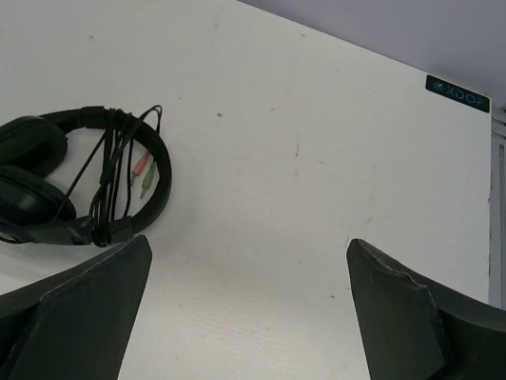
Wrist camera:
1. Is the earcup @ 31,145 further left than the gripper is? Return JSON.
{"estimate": true}
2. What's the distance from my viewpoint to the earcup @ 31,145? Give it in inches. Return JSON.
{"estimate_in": 14.3}
